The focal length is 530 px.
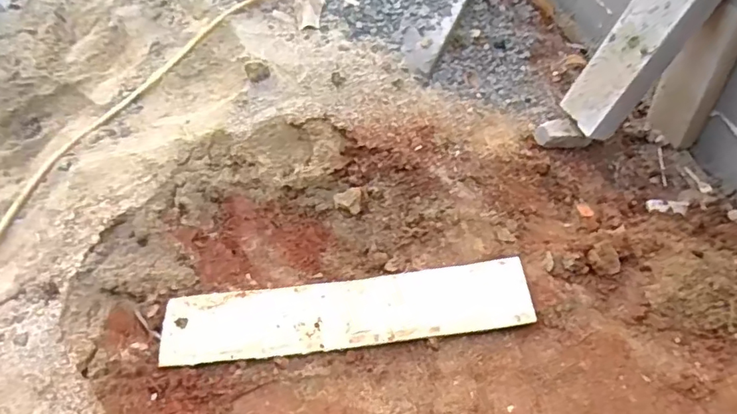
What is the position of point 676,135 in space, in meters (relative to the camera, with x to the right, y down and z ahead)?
(1.099, -0.257, 1.900)

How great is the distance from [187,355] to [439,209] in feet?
2.715

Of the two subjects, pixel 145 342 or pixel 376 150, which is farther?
pixel 376 150

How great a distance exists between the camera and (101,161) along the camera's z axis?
65.08 inches

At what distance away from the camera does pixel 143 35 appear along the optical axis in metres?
2.027

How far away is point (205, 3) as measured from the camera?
6.605ft

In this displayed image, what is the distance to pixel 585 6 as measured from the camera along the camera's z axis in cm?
236.0

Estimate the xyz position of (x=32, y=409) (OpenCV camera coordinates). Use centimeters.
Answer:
(-80.0, 48.2, 126.8)

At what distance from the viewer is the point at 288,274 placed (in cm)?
158.2

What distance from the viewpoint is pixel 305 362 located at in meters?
1.410

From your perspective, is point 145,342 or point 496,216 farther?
point 496,216

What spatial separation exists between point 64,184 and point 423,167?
1095 millimetres

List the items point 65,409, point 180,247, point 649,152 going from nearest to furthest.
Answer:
point 65,409
point 180,247
point 649,152

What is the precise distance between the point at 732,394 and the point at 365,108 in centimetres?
128.9

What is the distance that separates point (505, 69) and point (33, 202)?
1686 mm

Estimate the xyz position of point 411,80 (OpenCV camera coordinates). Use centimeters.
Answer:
(15.4, -44.9, 188.8)

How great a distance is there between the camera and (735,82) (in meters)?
1.657

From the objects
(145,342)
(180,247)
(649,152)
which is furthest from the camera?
(649,152)

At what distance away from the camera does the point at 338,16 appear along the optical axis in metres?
1.990

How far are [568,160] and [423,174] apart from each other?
22.79 inches

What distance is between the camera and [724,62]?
163.6cm

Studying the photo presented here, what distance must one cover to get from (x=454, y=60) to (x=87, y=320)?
1498 mm

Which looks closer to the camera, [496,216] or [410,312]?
[410,312]
